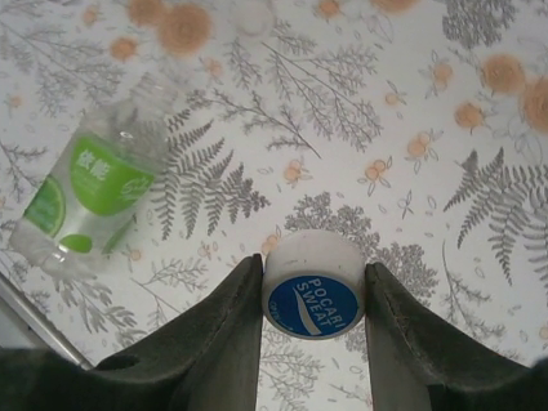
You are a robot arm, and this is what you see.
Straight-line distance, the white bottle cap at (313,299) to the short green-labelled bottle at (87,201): 0.27m.
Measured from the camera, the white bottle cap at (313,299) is 0.14m away.
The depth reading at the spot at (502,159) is 0.35m.
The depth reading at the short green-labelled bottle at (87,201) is 0.37m.
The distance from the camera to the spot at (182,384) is 0.06m.
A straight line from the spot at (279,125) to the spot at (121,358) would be 0.33m long.
